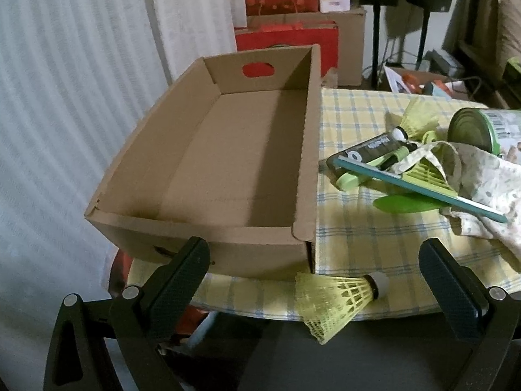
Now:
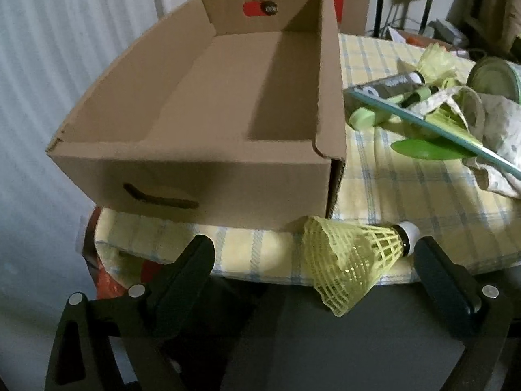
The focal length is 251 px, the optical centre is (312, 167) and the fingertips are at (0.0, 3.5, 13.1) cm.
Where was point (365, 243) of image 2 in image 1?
[338, 292]
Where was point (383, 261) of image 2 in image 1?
[354, 305]
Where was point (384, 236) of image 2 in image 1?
[356, 285]
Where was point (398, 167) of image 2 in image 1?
[377, 223]
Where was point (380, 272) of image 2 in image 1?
[351, 313]
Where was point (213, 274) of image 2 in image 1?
[226, 312]
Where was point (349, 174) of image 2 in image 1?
[334, 232]
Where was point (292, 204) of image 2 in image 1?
[282, 266]
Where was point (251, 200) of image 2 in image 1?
[252, 262]
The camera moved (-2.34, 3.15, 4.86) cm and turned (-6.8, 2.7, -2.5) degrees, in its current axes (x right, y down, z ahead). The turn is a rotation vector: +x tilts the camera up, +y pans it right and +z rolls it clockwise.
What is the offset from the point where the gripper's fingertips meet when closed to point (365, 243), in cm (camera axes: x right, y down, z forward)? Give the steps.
Match in image 1: (338, 292)
Lens distortion: significant, but it mostly cancels in the depth
Without the rotation = (338, 292) rotated by (6.8, -2.7, 2.5) degrees = (321, 257)
Disparity in x = 321 − 365 = -44 px
Pixels from centre = 321 − 312 = 9 px
Depth = (focal length × move right − pixels from centre × move ahead) ÷ disparity = (251 × (-2.34) − 9 × 4.86) ÷ (-44) = (-587.34 − 43.74) ÷ (-44) = -631.08 ÷ (-44) = 14.3 cm
Right of the camera ≈ 3.2 cm
Down from the camera ≈ 4.5 cm
From the fingertips = (right, down, depth) − fingertips = (3.2, 4.5, 14.3) − (0.0, 3.5, 13.1) = (3.2, 1.0, 1.2) cm
Would closing now pinch that exact spot? maybe
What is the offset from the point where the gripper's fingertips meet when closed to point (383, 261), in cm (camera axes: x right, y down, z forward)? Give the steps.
Match in image 1: (354, 305)
Lens distortion: significant, but it mostly cancels in the depth
Without the rotation = (354, 305) rotated by (6.8, -2.7, 2.5) degrees = (335, 269)
Disparity in x = 335 − 383 = -48 px
Pixels from centre = 335 − 312 = 23 px
Depth = (focal length × move right − pixels from centre × move ahead) ÷ disparity = (251 × (-2.34) − 23 × 4.86) ÷ (-48) = (-587.34 − 111.78) ÷ (-48) = -699.12 ÷ (-48) = 14.6 cm
Right of the camera ≈ 4.5 cm
Down from the camera ≈ 5.9 cm
From the fingertips = (right, down, depth) − fingertips = (4.5, 5.9, 14.6) − (0.0, 3.5, 13.1) = (4.5, 2.4, 1.5) cm
Would closing now pinch that exact spot? no
